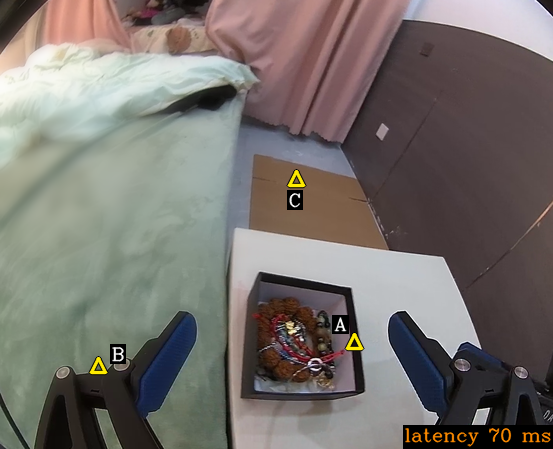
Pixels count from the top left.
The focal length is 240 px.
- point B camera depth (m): 0.163
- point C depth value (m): 1.315
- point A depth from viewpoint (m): 0.208
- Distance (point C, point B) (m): 1.250
